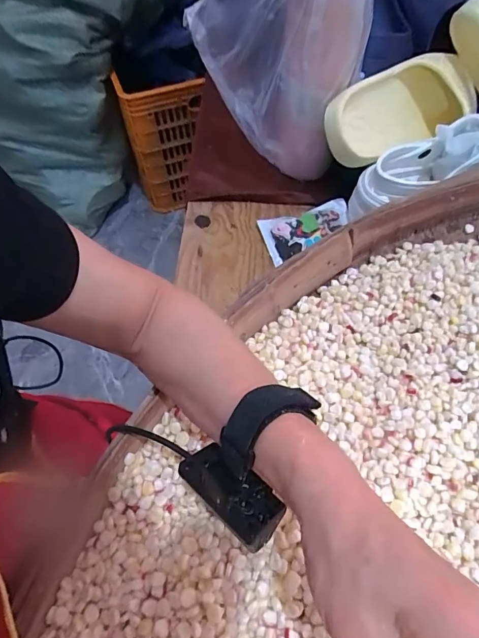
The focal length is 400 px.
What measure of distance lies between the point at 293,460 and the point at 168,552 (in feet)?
0.512

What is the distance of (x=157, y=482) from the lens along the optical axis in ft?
0.987

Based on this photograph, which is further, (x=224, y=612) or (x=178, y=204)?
(x=178, y=204)

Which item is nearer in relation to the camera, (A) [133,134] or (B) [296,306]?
(B) [296,306]

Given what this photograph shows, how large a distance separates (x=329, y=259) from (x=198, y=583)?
0.967 ft

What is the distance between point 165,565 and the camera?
27.6 centimetres

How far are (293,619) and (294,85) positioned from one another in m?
0.484

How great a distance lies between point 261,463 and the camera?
209 mm

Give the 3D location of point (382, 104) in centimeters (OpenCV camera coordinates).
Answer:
(16.2, -23.9, 46.6)

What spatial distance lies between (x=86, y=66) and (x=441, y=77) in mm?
887

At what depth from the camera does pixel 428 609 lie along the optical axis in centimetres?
13.5

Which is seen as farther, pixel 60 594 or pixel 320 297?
pixel 320 297

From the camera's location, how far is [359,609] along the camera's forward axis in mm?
144

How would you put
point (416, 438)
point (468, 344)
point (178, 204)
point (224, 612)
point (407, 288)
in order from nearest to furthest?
point (224, 612), point (416, 438), point (468, 344), point (407, 288), point (178, 204)

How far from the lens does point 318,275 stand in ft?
1.298

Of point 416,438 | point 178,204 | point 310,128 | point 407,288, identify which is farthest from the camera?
point 178,204

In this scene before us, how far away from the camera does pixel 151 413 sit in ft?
1.040

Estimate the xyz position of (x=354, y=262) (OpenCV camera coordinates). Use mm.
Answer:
(122, -56, 425)

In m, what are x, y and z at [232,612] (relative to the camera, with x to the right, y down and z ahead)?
(-0.004, 0.196, 0.250)

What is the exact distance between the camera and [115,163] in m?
1.258

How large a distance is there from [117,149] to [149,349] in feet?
3.650

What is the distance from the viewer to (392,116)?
0.474 m

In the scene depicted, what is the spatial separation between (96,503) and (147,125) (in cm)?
105.7
